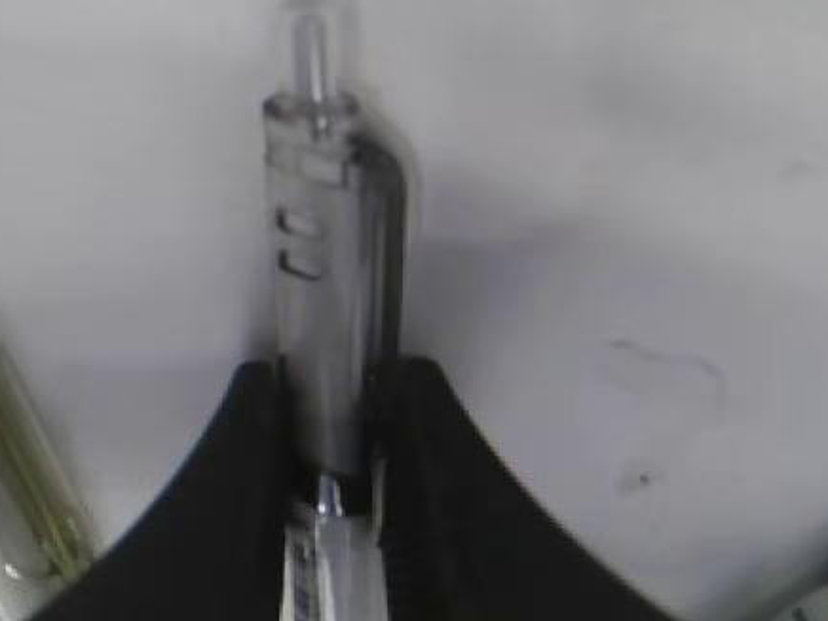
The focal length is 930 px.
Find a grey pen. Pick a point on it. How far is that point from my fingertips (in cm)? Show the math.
Where the fingertips would meet: at (330, 387), depth ≈ 12.1 cm
Grey pen: at (333, 175), depth ≈ 10.2 cm
Ahead = object depth − fingertip depth = 10.2 − 12.1 = -1.9 cm
Right of the fingertips ≈ 0.0 cm
Down from the fingertips ≈ -2.7 cm
Distance = √(ahead² + right² + down²) = √((-1.9)² + 0.0² + (-2.7)²) = 3.3 cm
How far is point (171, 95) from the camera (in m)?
0.111
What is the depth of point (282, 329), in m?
0.111
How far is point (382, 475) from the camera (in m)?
0.116
